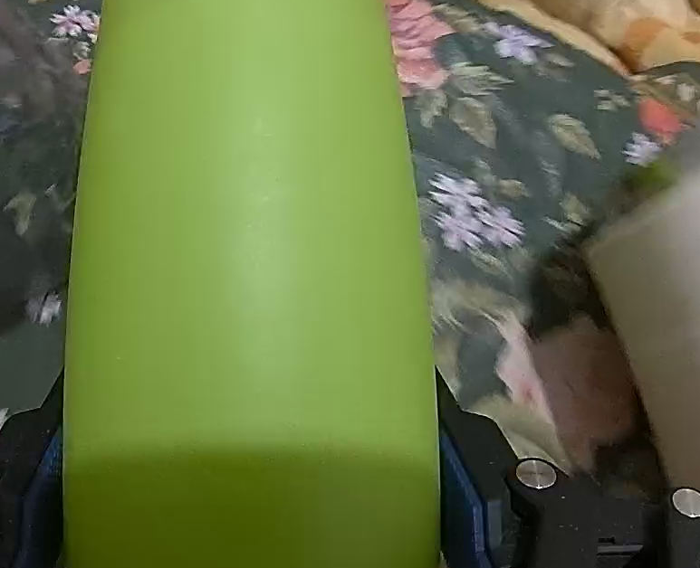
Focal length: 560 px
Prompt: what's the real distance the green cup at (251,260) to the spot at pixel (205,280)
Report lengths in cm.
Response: 0.7 cm

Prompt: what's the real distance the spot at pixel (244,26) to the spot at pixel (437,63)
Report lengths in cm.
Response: 10.1 cm

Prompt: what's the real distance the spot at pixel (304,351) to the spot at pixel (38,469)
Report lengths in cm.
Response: 4.6 cm

